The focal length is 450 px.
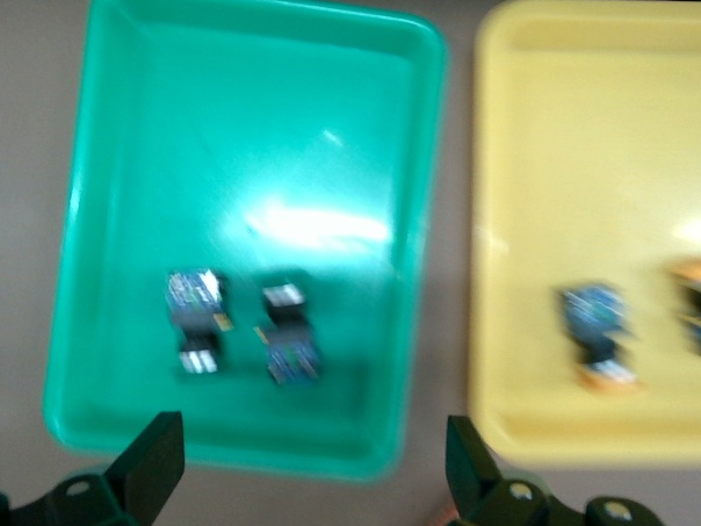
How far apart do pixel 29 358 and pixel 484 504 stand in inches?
14.21

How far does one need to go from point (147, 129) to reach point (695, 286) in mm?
432

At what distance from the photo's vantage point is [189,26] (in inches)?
13.24

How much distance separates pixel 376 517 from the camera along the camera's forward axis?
35.2cm

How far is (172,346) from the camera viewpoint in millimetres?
342

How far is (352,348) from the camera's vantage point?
348mm

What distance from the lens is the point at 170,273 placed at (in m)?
0.34

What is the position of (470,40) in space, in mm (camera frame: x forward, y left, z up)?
(347, -93, 173)

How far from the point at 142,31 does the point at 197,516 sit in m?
0.37

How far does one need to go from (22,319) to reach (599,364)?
0.43m

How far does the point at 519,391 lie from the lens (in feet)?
1.16

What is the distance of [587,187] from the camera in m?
0.35

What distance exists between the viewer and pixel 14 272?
0.33m

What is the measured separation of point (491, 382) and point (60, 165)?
1.187 ft

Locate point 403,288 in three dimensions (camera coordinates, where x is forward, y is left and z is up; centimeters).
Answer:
(32.7, -3.8, -1.9)

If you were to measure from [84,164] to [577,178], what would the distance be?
1.202 ft

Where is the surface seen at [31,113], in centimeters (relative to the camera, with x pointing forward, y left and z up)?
(33.3, 23.9, 11.2)

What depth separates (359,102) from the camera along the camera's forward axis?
344 millimetres
